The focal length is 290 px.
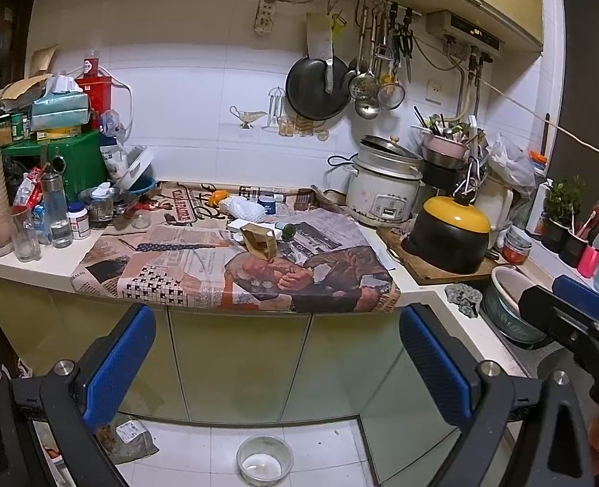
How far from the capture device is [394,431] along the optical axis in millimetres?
778

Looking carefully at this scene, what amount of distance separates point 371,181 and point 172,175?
2.248 ft

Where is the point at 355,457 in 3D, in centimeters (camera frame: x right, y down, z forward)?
(23.8, 85.2, 92.8)

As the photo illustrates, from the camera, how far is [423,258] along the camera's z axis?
30.17 inches

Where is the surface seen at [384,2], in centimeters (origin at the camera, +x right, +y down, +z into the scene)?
(31.3, -80.2, 71.5)

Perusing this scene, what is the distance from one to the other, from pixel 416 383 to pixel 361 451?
0.50 m

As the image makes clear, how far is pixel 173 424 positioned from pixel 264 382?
1.637 feet

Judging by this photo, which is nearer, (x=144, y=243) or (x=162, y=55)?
(x=144, y=243)

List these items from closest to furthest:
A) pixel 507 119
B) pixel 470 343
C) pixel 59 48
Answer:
1. pixel 470 343
2. pixel 59 48
3. pixel 507 119

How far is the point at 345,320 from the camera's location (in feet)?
2.28

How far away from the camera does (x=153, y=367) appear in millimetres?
696

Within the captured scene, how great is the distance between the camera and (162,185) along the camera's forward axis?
96.3 cm

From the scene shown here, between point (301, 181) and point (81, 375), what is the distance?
104.7cm

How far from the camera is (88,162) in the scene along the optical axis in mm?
674

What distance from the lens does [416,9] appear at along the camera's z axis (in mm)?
767

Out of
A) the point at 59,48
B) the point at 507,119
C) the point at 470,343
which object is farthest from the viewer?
the point at 507,119

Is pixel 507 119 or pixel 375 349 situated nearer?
pixel 375 349

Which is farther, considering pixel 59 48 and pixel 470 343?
pixel 59 48

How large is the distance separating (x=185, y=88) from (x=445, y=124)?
36.92 inches

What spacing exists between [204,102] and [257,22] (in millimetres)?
320

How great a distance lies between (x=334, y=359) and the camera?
778 millimetres

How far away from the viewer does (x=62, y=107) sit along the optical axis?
567mm

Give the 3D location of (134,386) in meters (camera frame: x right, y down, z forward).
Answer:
(-0.504, 0.464, 0.740)
